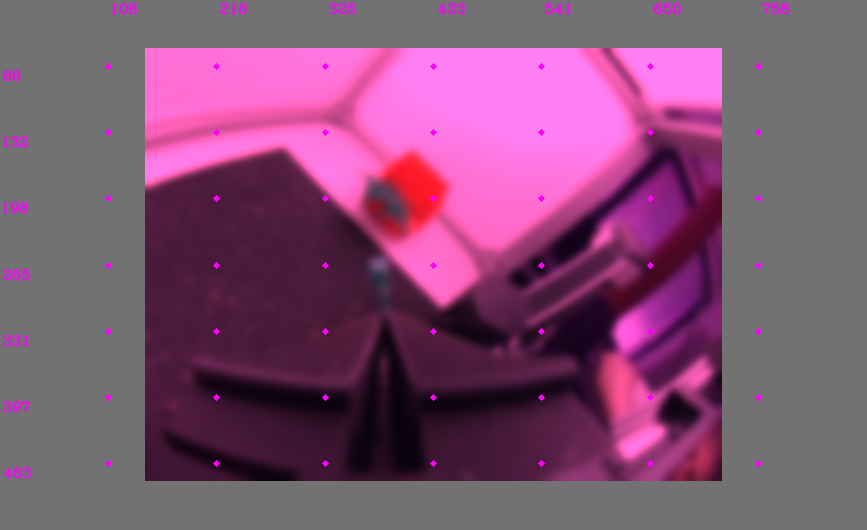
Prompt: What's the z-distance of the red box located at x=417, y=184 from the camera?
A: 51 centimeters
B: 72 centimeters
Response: B

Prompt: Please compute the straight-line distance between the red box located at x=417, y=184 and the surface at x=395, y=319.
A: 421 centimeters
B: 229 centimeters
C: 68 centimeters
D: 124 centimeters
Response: C

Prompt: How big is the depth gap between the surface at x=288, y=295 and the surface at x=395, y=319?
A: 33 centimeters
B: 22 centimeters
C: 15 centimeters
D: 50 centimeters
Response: B

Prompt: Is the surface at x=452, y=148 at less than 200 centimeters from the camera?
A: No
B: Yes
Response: B

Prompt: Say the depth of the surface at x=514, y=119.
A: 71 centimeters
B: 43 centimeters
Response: A

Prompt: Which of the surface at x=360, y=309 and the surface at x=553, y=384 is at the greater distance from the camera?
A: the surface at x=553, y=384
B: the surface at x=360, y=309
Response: B

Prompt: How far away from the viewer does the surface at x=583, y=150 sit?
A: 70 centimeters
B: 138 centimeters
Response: A

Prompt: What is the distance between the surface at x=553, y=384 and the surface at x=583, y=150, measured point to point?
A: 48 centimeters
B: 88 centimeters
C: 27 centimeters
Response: B

